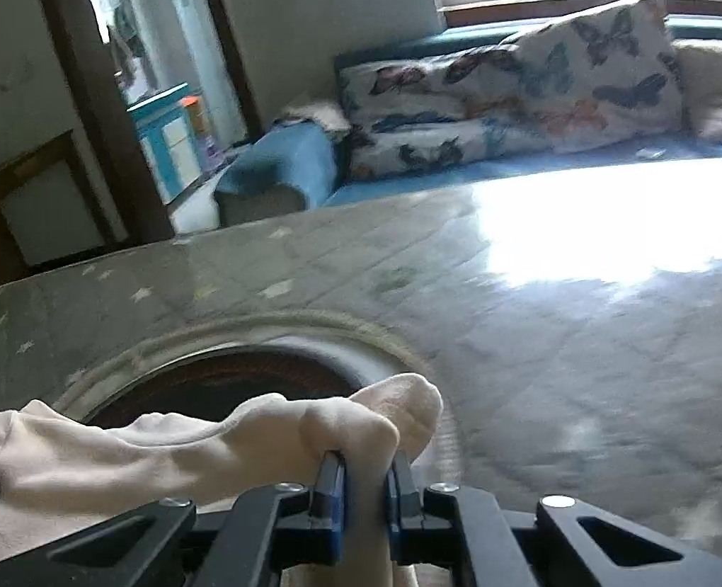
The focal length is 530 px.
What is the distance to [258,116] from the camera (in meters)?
1.965

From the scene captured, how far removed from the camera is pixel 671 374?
0.234 metres

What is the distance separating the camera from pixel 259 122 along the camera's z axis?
1.981 metres

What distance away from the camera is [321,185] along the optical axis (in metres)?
1.417

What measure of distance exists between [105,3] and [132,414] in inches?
145.61

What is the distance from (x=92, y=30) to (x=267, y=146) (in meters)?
1.432

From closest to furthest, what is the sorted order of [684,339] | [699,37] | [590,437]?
[590,437] → [684,339] → [699,37]

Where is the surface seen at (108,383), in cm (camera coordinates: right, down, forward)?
(-18.9, 6.4, 35.8)

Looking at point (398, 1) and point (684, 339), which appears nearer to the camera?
point (684, 339)

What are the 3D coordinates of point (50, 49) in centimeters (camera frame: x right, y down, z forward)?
(-138.3, -113.0, 188.9)

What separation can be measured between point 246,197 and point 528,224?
934 mm

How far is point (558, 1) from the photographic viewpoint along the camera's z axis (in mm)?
1748

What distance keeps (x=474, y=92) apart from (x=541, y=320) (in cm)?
143.1

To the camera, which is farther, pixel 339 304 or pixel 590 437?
pixel 339 304

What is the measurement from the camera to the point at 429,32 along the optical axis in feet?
5.641

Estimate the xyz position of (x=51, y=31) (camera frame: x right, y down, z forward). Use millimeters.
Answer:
(-1365, -1198, 1841)

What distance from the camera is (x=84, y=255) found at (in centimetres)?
239.8

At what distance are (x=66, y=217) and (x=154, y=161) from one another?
698mm

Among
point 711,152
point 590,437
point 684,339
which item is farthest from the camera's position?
point 711,152

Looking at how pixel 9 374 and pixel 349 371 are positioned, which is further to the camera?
pixel 9 374

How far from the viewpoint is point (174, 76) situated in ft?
12.396

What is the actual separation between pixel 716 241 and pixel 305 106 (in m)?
1.538

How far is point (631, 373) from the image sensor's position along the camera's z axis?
0.244m
